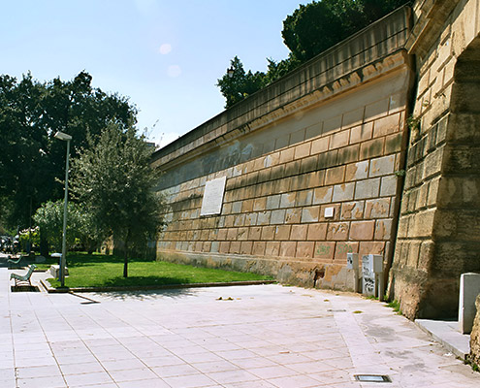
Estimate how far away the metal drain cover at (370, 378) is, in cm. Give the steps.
Edges: (354, 377), (390, 379)
True size ≈ 37.0 cm
Size in pixels = √((390 - 354)² + (379 - 377)²) = 36 px
Focal length ≈ 460 px
Depth = focal length × true size / size in pixels = 460 × 37.0 / 36 = 472.8 cm
